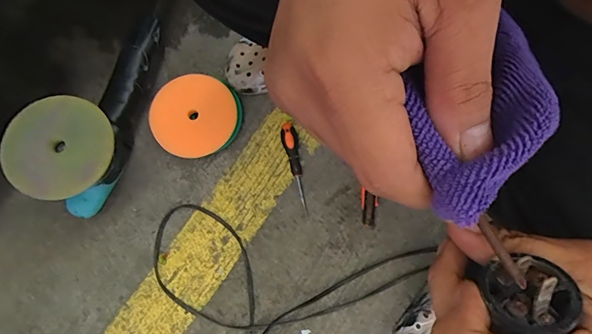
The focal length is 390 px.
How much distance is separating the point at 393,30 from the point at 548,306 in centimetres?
11.8

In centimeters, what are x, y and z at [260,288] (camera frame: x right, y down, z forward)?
(-5.8, 19.9, 64.5)

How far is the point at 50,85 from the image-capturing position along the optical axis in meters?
0.68

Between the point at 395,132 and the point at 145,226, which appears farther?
the point at 145,226

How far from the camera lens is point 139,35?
63.7 centimetres

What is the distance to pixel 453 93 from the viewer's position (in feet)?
0.43

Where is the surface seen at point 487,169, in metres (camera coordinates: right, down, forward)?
(0.063, 0.001, 0.129)

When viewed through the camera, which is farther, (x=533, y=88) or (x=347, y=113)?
(x=533, y=88)

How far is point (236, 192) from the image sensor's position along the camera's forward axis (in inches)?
26.48

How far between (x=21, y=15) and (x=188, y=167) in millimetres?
376

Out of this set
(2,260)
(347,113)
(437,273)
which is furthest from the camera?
(2,260)

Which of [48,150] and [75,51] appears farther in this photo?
[75,51]

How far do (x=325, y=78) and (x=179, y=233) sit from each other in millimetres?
583

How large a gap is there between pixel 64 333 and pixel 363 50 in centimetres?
69.1

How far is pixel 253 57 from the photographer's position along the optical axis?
673 mm

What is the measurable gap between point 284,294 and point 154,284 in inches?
8.34

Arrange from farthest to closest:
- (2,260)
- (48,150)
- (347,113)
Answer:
(2,260) > (48,150) > (347,113)

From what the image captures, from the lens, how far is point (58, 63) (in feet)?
2.23

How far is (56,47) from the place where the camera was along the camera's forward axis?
688mm

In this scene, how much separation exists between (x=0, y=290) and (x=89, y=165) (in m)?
0.30

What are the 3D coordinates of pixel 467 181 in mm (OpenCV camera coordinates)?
(57, 5, 131)

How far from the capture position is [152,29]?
25.47 inches
